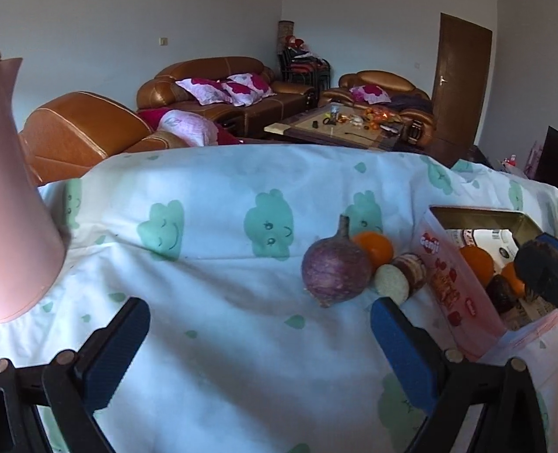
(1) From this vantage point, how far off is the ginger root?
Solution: Not in this picture.
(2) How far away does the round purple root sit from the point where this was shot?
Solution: 17.2 centimeters.
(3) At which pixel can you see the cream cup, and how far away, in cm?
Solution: Can't see any cream cup.
